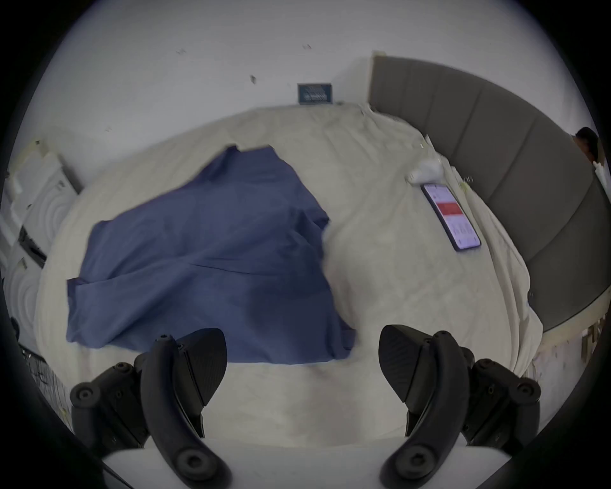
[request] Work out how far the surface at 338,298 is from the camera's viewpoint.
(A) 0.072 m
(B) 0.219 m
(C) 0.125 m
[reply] (B)
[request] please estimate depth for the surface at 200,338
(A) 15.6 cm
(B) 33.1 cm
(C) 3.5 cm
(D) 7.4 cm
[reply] (D)
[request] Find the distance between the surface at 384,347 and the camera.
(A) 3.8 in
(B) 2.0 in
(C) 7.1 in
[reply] (A)
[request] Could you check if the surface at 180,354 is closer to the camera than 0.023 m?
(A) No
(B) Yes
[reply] (A)
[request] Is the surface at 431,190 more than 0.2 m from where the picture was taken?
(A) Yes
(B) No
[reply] (A)
